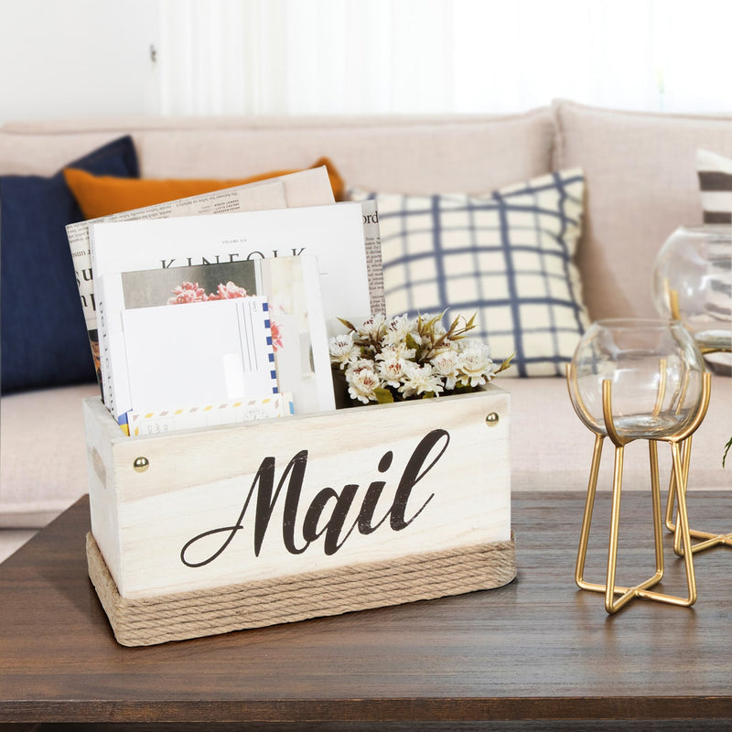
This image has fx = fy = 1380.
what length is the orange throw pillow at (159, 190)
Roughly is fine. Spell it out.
Forty-three centimetres
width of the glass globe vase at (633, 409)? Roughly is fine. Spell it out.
Ten centimetres
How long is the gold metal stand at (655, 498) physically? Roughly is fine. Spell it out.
Nineteen centimetres
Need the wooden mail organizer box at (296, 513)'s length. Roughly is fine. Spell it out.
Thirty-eight centimetres
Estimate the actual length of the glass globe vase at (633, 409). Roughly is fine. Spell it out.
Twenty-five centimetres
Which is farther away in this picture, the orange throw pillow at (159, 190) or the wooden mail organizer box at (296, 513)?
The orange throw pillow
